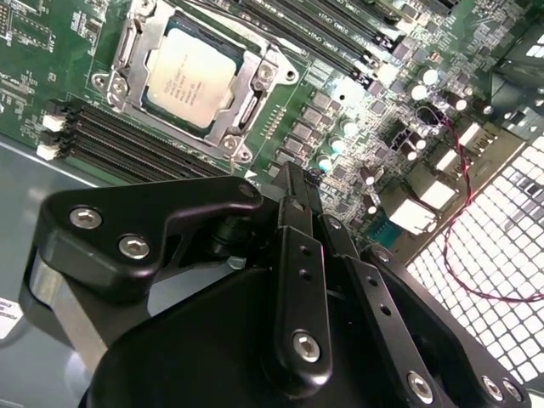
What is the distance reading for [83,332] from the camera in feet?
0.208

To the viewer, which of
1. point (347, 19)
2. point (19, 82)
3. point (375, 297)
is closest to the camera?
point (375, 297)

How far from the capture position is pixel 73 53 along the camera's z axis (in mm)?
185

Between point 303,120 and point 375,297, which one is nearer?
point 375,297

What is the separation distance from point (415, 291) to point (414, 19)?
0.141 meters

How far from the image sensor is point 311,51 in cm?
18.0

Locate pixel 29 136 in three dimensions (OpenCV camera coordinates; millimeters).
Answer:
(-153, -42, 211)

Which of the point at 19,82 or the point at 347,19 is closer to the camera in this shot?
the point at 347,19

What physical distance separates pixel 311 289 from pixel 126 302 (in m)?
0.041

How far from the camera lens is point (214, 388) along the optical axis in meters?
0.056

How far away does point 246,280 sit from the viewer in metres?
0.082

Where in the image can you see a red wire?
(463, 170)

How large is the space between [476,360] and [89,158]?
0.725 feet

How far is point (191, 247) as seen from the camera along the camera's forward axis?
104 millimetres

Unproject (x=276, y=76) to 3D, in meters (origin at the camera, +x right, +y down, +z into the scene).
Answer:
(0.003, -0.070, 0.185)

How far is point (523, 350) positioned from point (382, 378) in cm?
9.8

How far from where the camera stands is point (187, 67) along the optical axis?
0.587 feet

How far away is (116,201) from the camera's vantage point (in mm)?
78
